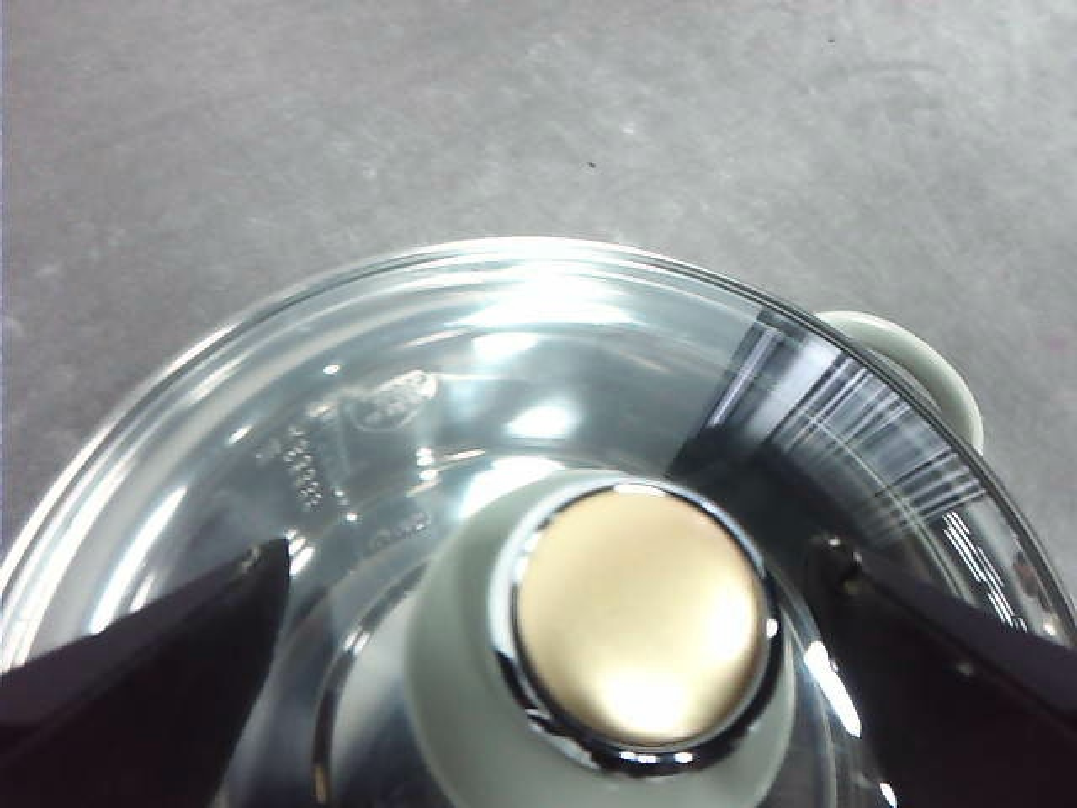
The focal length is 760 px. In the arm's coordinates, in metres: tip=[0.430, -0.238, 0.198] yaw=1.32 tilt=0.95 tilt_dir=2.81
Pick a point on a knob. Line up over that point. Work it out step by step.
Knob: at (640, 623)
Where the gripper would land: (550, 559)
Gap right in the picture ≈ 0.013 m
Gap up in the picture ≈ -0.014 m
Picture right, in the arm's axes = (cos(yaw), sin(yaw)) = (cos(1.32), sin(1.32)) = (0.248, 0.969)
Picture up, in the arm's axes = (-sin(yaw), cos(yaw)) = (-0.969, 0.248)
Move = gap right * picture right + gap up * picture up = 0.013 * (0.248, 0.969) + (-0.014) * (-0.969, 0.248) = (0.017, 0.009) m
Target = tip + move = (0.430, -0.238) + (0.017, 0.009) = (0.447, -0.229) m
Distance to move = sqrt(0.017^2 + 0.009^2) = 0.019 m
Lined up before moving (within 0.02 m)? 0.019 < 0.02, so yes
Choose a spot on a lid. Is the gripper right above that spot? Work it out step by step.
Lid: at (423, 406)
Where the gripper would land: (550, 559)
Gap right in the picture ≈ -0.031 m
Gap up in the picture ≈ 0.075 m
Picture right, in the arm's axes = (cos(yaw), sin(yaw)) = (cos(1.32), sin(1.32)) = (0.248, 0.969)
Picture up, in the arm's axes = (-sin(yaw), cos(yaw)) = (-0.969, 0.248)
Move = gap right * picture right + gap up * picture up = -0.031 * (0.248, 0.969) + 0.075 * (-0.969, 0.248) = (-0.080, -0.011) m
Target = tip + move = (0.430, -0.238) + (-0.080, -0.011) = (0.350, -0.249) m
Distance to move = sqrt((-0.080)^2 + (-0.011)^2) = 0.081 m
Lined up (within 0.02 m)? 0.081 >= 0.02, so no
